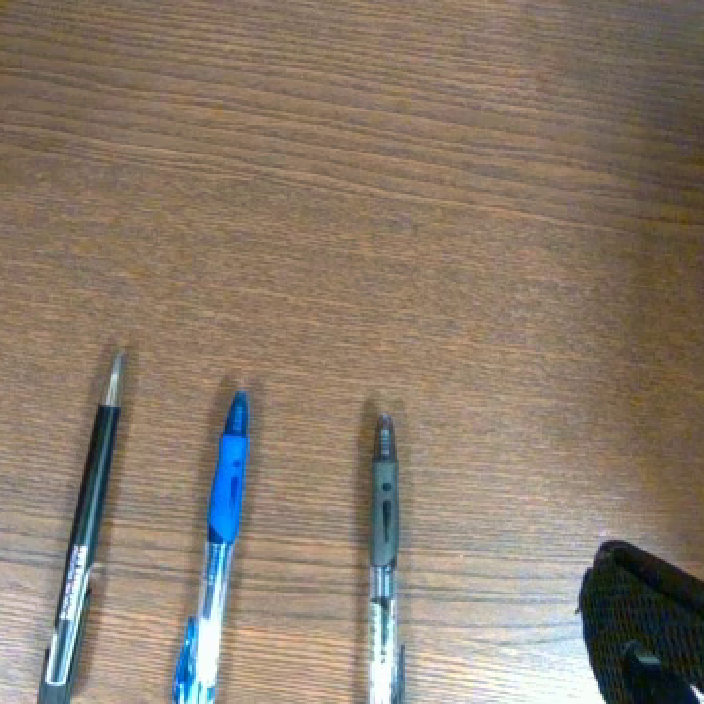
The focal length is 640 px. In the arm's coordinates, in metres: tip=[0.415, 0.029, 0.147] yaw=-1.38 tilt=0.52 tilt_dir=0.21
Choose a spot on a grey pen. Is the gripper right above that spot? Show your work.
Grey pen: at (384, 540)
Spot straight below the gripper: (290, 462)
Error right in the image ≈ 0.036 m
Error up in the image ≈ -0.028 m
Image right, in the arm's axes = (cos(yaw), sin(yaw)) = (cos(-1.38), sin(-1.38)) = (0.190, -0.982)
Image up, in the arm's axes = (-sin(yaw), cos(yaw)) = (0.982, 0.190)
Move = error right × image right + error up × image up = 0.036 × (0.190, -0.982) + (-0.028) × (0.982, 0.190) = (-0.021, -0.041) m
Target = tip + move = (0.415, 0.029) + (-0.021, -0.041) = (0.394, -0.012) m
Distance to move = √((-0.021)² + (-0.041)²) = 0.046 m
Lined up (within 0.02 m)? 0.046 ≥ 0.02, so no
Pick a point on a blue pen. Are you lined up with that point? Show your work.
Blue pen: at (200, 648)
Spot straight below the gripper: (290, 462)
Error right in the image ≈ -0.034 m
Error up in the image ≈ -0.070 m
Image right, in the arm's axes = (cos(yaw), sin(yaw)) = (cos(-1.38), sin(-1.38)) = (0.190, -0.982)
Image up, in the arm's axes = (-sin(yaw), cos(yaw)) = (0.982, 0.190)
Move = error right × image right + error up × image up = -0.034 × (0.190, -0.982) + (-0.070) × (0.982, 0.190) = (-0.075, 0.020) m
Target = tip + move = (0.415, 0.029) + (-0.075, 0.020) = (0.340, 0.049) m
Distance to move = √((-0.075)² + 0.020²) = 0.078 m
Lined up (within 0.02 m)? 0.078 ≥ 0.02, so no
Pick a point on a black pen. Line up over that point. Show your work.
Black pen: at (75, 589)
Spot straight below the gripper: (290, 462)
Error right in the image ≈ -0.081 m
Error up in the image ≈ -0.047 m
Image right, in the arm's axes = (cos(yaw), sin(yaw)) = (cos(-1.38), sin(-1.38)) = (0.190, -0.982)
Image up, in the arm's axes = (-sin(yaw), cos(yaw)) = (0.982, 0.190)
Move = error right × image right + error up × image up = -0.081 × (0.190, -0.982) + (-0.047) × (0.982, 0.190) = (-0.062, 0.071) m
Target = tip + move = (0.415, 0.029) + (-0.062, 0.071) = (0.353, 0.100) m
Distance to move = √((-0.062)² + 0.071²) = 0.094 m
Already lined up (within 0.02 m)? 0.094 ≥ 0.02, so no
